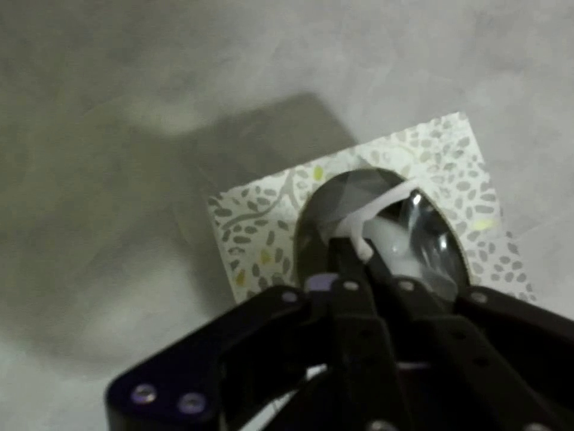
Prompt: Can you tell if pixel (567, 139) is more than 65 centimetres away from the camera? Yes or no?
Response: No.

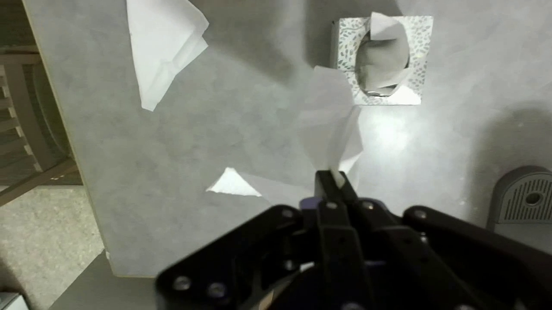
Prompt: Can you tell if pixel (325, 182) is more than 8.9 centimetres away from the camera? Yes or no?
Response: Yes.

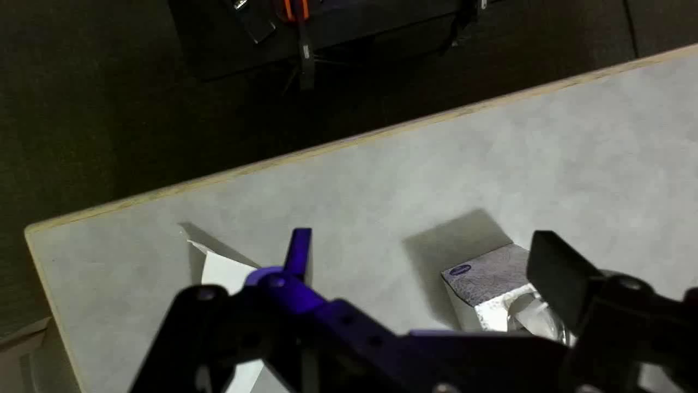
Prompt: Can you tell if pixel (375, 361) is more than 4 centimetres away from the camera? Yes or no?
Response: Yes.

